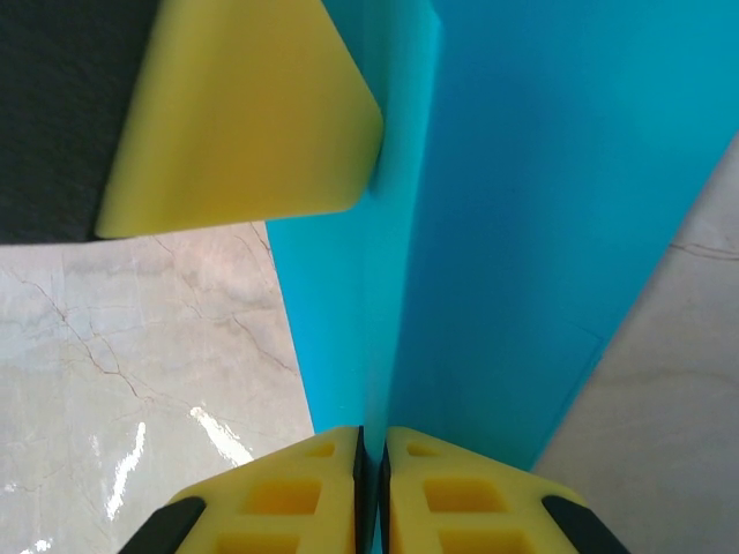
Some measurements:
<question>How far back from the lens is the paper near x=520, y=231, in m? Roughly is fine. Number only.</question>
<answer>0.08</answer>
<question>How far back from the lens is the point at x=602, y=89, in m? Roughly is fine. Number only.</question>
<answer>0.07</answer>
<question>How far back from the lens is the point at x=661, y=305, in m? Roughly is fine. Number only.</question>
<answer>0.07</answer>
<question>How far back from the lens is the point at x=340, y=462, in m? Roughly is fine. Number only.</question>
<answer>0.07</answer>
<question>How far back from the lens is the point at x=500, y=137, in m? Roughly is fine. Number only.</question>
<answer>0.08</answer>
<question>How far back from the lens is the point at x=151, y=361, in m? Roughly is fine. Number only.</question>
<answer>0.14</answer>
